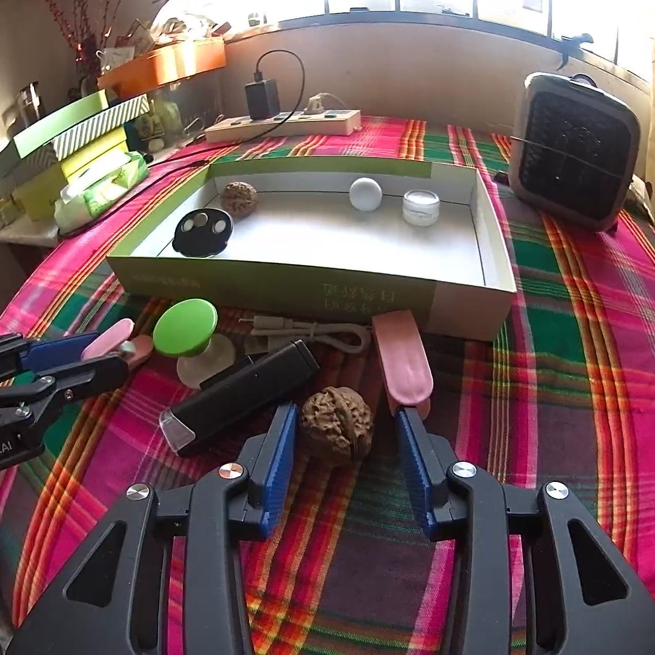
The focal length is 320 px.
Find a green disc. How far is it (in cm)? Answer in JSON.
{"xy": [183, 331], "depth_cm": 12.8}
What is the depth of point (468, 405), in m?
0.131
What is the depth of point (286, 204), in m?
0.249
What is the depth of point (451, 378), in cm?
14.1
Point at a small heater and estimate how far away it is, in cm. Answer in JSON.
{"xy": [576, 136], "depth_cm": 16.9}
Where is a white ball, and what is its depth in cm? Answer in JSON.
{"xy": [364, 194], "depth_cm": 22.0}
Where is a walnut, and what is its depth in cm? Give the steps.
Position in the image: (335, 416)
Endpoints: (336, 387), (336, 465)
Size in pixels = 465 - 387 = 78 px
True size ≈ 2.9 cm
Depth = focal length × true size / size in pixels = 320 × 2.9 / 78 = 11.9 cm
